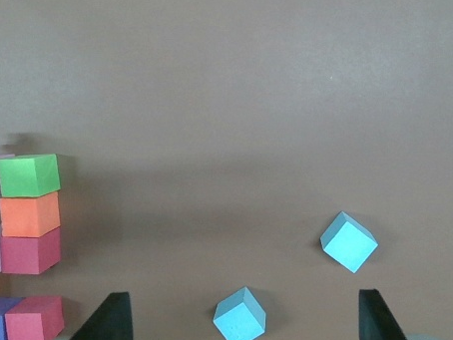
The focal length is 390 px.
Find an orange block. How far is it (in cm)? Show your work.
Location: (26, 217)
Endpoints: (28, 198), (32, 236)
Apparent span = √((32 − 28)² + (236 − 198)²) = 38 px
Real span ≈ 6.0 cm
Distance from the camera = focal length × real span ÷ apparent span = 390 × 6.0 ÷ 38 = 61.6 cm
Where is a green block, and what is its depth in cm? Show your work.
Location: (26, 175)
Endpoints: (26, 156), (31, 196)
Apparent span = √((31 − 26)² + (196 − 156)²) = 40 px
Real span ≈ 6.2 cm
Distance from the camera = focal length × real span ÷ apparent span = 390 × 6.2 ÷ 40 = 60.5 cm
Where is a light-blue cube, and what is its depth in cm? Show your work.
Location: (239, 317)
Endpoints: (226, 298), (253, 338)
Apparent span = √((253 − 226)² + (338 − 298)²) = 48 px
Real span ≈ 7.4 cm
Distance from the camera = focal length × real span ÷ apparent span = 390 × 7.4 ÷ 48 = 60.1 cm
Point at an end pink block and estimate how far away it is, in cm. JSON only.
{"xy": [33, 322], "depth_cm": 62.0}
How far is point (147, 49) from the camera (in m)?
0.608
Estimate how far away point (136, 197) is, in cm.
64.1
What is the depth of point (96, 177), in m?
0.639
